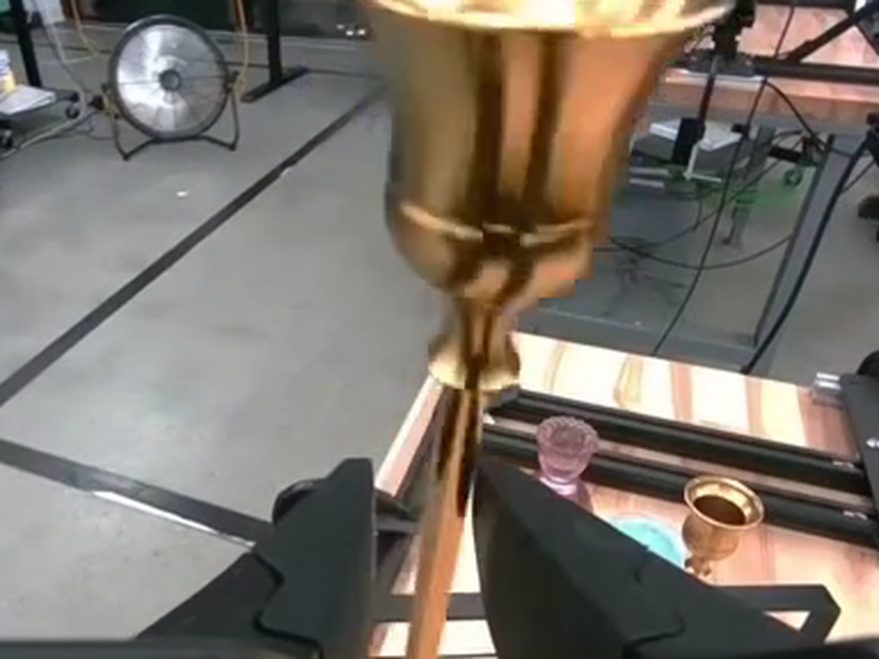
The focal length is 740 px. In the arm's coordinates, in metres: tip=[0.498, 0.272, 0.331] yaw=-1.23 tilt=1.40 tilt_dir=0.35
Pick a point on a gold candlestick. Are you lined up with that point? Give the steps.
Gold candlestick: pixel (529, 37)
Where the gripper would land if lowered vertically: (428, 497)
Offset right in the image ≈ 0.009 m
Offset up in the image ≈ -0.012 m (measured parallel to the ground, though from here the point appears above the landing spot)
Image right, in the arm's axes = (cos(yaw), sin(yaw)) = (cos(-1.23), sin(-1.23)) = (0.334, -0.942)
Image up, in the arm's axes = (-sin(yaw), cos(yaw)) = (0.942, 0.334)
Move = offset right · image right + offset up · image up = 0.009 · (0.334, -0.942) + (-0.012) · (0.942, 0.334) = (-0.008, -0.012) m
Goal = tip + move = (0.498, 0.272) + (-0.008, -0.012) = (0.490, 0.260) m
Distance to move = √((-0.008)² + (-0.012)²) = 0.014 m
Lined up (within 0.02 m)? 0.014 < 0.02, so yes
